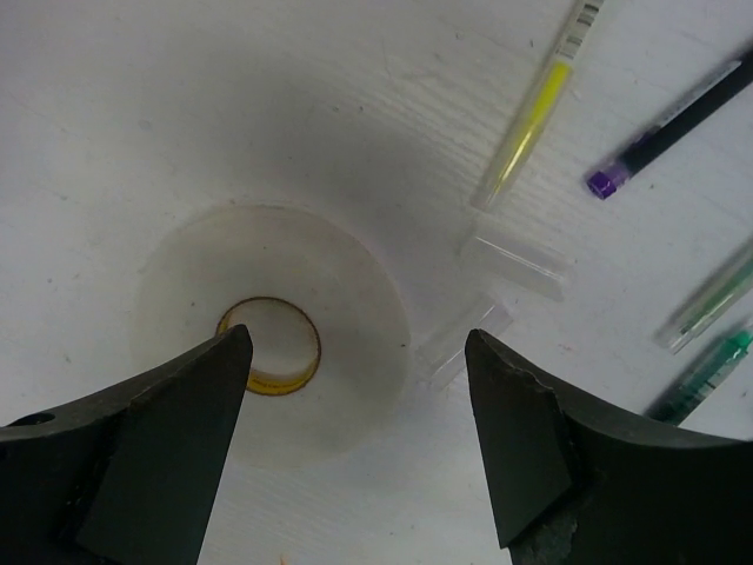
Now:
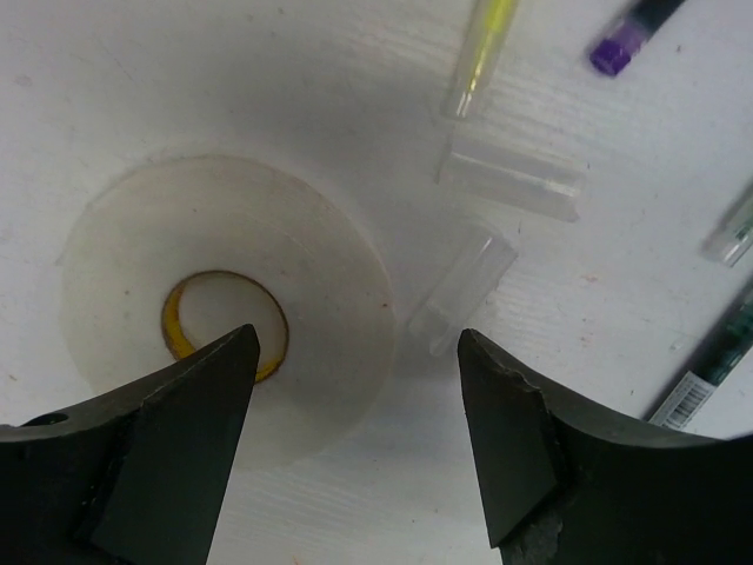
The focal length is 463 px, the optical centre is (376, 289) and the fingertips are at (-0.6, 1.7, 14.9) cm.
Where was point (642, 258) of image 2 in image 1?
[609, 337]
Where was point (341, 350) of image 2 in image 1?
[360, 376]
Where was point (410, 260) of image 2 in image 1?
[428, 312]
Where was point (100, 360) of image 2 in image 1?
[154, 357]
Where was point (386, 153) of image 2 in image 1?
[423, 227]
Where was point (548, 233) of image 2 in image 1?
[538, 307]
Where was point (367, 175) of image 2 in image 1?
[405, 241]
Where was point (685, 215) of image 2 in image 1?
[644, 309]
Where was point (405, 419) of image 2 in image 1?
[403, 442]
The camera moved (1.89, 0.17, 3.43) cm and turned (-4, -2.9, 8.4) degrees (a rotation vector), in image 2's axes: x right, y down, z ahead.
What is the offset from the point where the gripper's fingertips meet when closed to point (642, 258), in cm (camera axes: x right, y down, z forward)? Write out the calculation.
In image 1: (609, 337)
Lens distortion: small
Without the rotation = (609, 337) rotated by (4, 2.9, -8.4) degrees = (641, 268)
Disparity in y = 268 - 258 = 10 px
Pixels from centre = 268 - 289 = -21 px
Depth = (focal length * move down - pixels from centre * move ahead) / disparity = (463 * 0.17 - (-21) * 3.43) / 10 = (78.71 - (-72.03)) / 10 = 150.74 / 10 = 15.1 cm
Right of the camera = (x - centre x) * depth / focal length = (642 - 376) * 15.1 / 463 = 8.7 cm
Down from the camera = (y - centre y) * depth / focal length = (258 - 289) * 15.1 / 463 = -1.0 cm
Offset = (right, down, depth) - fingertips = (8.7, -1.0, 15.1) - (-0.6, 1.7, 14.9) = (9.3, -2.7, 0.2) cm
Between the fingers? no
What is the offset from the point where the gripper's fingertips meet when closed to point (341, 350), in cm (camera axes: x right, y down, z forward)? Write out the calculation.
In image 1: (360, 376)
Lens distortion: small
Without the rotation = (360, 376) rotated by (4, 2.9, -8.4) degrees = (394, 343)
Disparity in x = 394 - 341 = 53 px
Pixels from centre = 394 - 376 = 18 px
Depth = (focal length * move right - pixels from centre * move ahead) / disparity = (463 * 1.89 - 18 * 3.43) / 53 = (875.07 - 61.74) / 53 = 813.33 / 53 = 15.3 cm
Right of the camera = (x - centre x) * depth / focal length = (341 - 376) * 15.3 / 463 = -1.2 cm
Down from the camera = (y - centre y) * depth / focal length = (350 - 289) * 15.3 / 463 = 2.0 cm
Offset = (right, down, depth) - fingertips = (-1.2, 2.0, 15.3) - (-0.6, 1.7, 14.9) = (-0.6, 0.3, 0.4) cm
Between the fingers? yes
